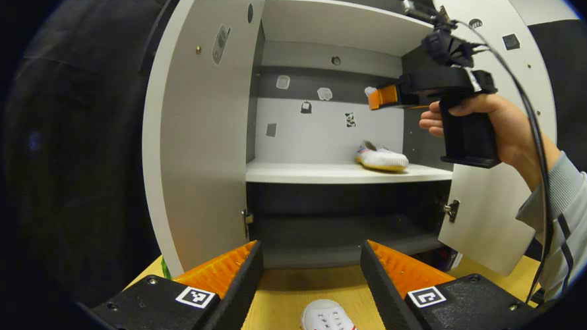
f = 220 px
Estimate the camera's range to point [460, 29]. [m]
Roughly 0.278 m.
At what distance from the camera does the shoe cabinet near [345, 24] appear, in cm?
Around 45.0 cm.
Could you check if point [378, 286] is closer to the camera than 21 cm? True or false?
True
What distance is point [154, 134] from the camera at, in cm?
Maybe 10.4 cm.
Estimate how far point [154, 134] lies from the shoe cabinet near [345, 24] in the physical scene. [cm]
Estimated: 59.2 cm.
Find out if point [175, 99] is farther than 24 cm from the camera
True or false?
False
